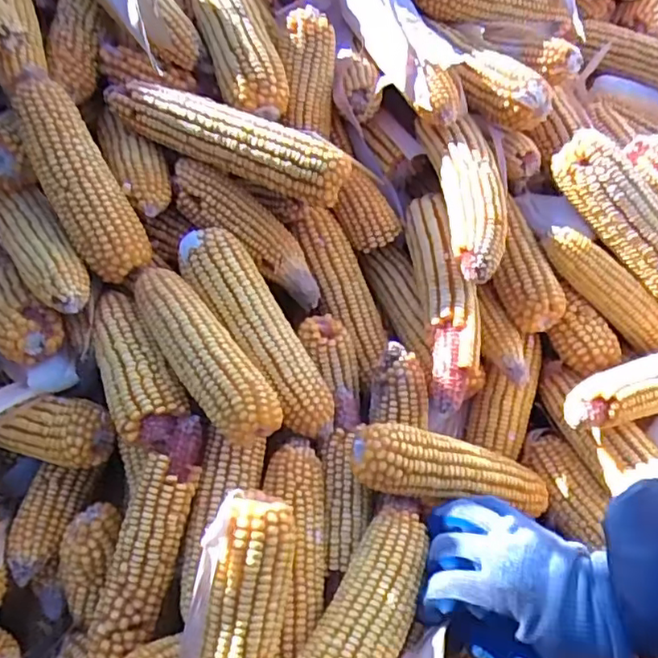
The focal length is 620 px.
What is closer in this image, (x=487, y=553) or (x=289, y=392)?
(x=487, y=553)

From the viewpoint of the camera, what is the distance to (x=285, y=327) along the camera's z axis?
0.52m

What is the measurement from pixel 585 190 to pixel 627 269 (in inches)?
3.26

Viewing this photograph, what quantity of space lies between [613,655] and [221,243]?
0.40m

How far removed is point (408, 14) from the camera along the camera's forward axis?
58.6cm

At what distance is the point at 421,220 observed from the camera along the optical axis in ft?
1.94

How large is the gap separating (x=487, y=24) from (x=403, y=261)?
0.24m

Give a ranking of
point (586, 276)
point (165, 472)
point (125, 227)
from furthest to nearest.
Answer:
point (586, 276)
point (125, 227)
point (165, 472)

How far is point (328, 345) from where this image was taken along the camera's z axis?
1.736 feet

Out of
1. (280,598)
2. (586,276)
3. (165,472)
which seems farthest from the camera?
(586,276)

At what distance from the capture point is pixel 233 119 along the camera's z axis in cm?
52.4

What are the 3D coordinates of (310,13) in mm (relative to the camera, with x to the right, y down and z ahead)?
(-17, -293, 575)

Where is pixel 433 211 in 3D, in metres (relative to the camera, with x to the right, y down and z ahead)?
(0.098, -0.111, 0.584)

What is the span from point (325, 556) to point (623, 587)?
21.0 cm

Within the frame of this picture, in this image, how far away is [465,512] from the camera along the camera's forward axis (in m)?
0.45

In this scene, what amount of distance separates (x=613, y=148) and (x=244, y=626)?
0.48 metres

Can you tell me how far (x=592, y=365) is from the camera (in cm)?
55.7

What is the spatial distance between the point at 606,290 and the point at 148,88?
0.44 metres

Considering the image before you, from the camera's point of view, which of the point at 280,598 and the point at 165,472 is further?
the point at 165,472

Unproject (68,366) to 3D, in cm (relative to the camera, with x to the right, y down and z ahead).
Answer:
(-21.7, 3.1, 51.7)

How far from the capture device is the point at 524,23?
609 mm

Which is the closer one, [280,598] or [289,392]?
[280,598]

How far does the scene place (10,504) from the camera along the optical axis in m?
0.56
